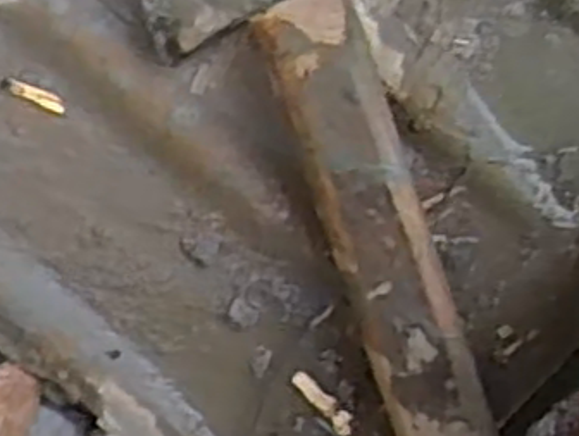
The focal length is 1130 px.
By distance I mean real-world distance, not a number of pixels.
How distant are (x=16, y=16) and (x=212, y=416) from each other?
0.179 metres

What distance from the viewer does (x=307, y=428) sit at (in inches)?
18.45

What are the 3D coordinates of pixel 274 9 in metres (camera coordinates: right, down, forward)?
(-0.005, -0.075, 0.405)

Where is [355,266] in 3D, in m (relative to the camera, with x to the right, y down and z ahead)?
(0.024, 0.018, 0.418)

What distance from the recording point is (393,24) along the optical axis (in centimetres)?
43.8

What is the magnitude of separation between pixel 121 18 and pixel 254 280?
4.63 inches

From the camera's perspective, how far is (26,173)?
1.437 feet

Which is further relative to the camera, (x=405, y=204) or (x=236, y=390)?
(x=236, y=390)

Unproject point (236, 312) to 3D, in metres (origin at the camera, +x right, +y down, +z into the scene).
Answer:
(-0.021, 0.039, 0.460)

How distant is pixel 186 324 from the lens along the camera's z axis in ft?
1.508

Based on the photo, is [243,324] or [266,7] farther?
[243,324]

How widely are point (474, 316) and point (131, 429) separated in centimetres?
14.8

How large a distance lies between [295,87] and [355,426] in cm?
14.9

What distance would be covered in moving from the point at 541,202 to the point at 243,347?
0.439 feet

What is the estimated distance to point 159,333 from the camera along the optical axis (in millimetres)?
459

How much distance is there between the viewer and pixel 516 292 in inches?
18.21

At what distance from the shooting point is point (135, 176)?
444mm

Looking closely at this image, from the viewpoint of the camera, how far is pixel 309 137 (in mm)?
411

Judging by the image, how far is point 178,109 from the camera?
43.3 cm

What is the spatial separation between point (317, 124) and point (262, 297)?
3.34 inches
